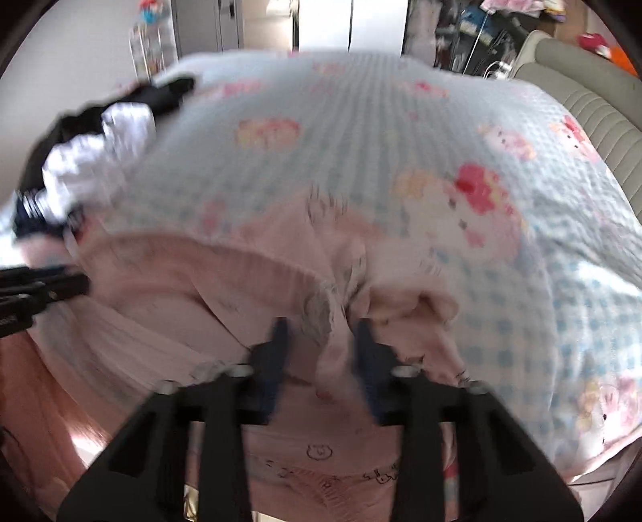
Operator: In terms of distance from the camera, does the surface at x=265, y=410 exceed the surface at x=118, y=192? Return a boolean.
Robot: false
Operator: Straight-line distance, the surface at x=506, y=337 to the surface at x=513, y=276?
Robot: 3.0 inches
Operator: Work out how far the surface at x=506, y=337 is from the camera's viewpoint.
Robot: 6.0 inches
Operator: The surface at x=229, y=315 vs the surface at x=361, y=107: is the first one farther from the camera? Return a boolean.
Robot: false
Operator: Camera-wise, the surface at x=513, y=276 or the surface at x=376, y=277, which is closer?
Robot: the surface at x=376, y=277
